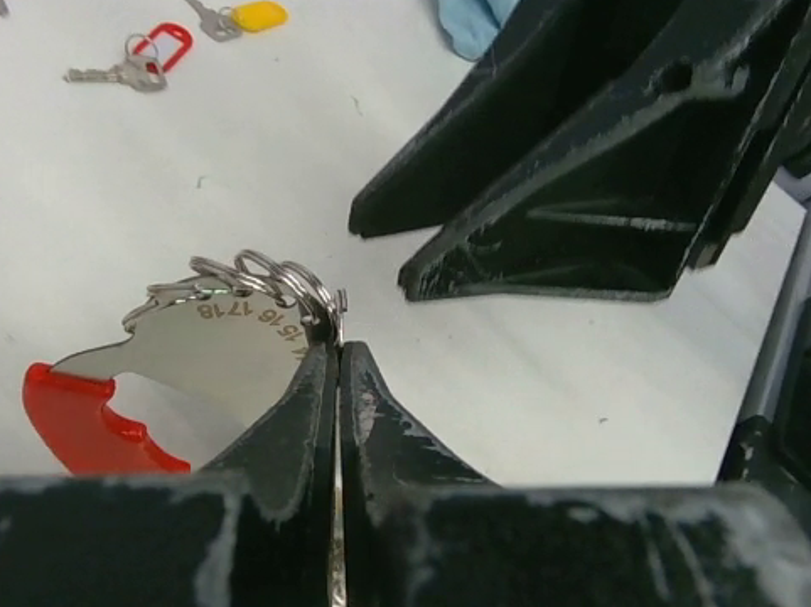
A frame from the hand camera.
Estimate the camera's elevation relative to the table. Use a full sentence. The lens's height over the table is 24.9 cm.
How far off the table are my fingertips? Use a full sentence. The tool tip's height over the table is 12.9 cm.
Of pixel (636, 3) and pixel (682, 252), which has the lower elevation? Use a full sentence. The one that's lower is pixel (682, 252).
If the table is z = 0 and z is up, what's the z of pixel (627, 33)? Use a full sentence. Measured up from the table, pixel (627, 33) is at 18.4 cm.
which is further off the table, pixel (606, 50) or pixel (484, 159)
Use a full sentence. Of pixel (606, 50) and pixel (484, 159), pixel (606, 50) is higher.
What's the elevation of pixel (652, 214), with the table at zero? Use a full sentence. Pixel (652, 214) is 16.1 cm above the table.
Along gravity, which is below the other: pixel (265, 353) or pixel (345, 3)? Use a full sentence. Of pixel (265, 353) and pixel (345, 3), pixel (345, 3) is lower.
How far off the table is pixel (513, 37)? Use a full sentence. Measured up from the table, pixel (513, 37) is at 17.0 cm.
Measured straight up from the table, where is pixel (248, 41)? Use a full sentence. Pixel (248, 41) is 0.0 cm above the table.
